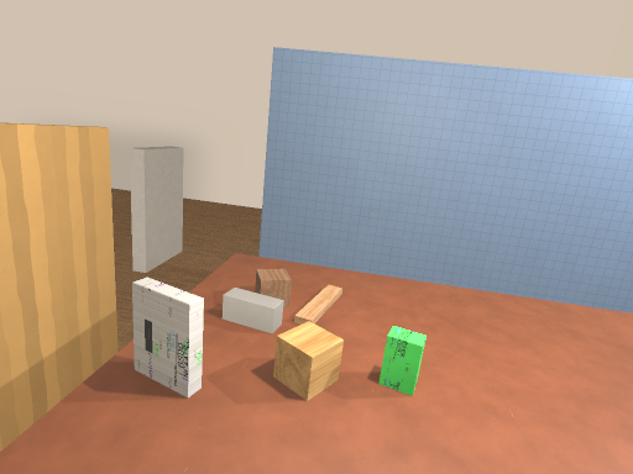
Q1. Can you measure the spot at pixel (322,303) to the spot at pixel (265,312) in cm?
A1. 14.1

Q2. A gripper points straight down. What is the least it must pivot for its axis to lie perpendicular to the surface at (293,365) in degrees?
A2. 90

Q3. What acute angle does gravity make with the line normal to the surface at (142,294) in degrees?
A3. 89

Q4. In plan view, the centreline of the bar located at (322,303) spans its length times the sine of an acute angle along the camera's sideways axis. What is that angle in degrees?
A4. 21

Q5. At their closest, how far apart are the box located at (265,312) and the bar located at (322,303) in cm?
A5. 2.4

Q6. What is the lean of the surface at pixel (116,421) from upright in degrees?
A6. 90

